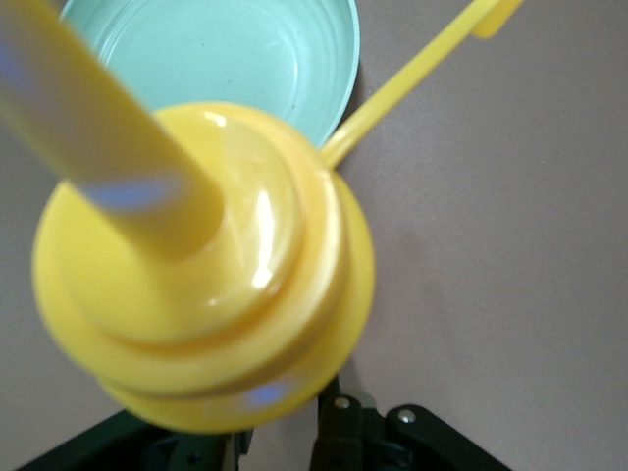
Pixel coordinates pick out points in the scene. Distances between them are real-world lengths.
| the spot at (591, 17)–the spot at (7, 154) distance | 38.0 centimeters |
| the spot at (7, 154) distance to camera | 26.7 centimeters |
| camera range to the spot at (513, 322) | 19.2 centimeters |
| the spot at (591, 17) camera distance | 20.6 centimeters |
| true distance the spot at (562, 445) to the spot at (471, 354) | 5.7 centimeters |
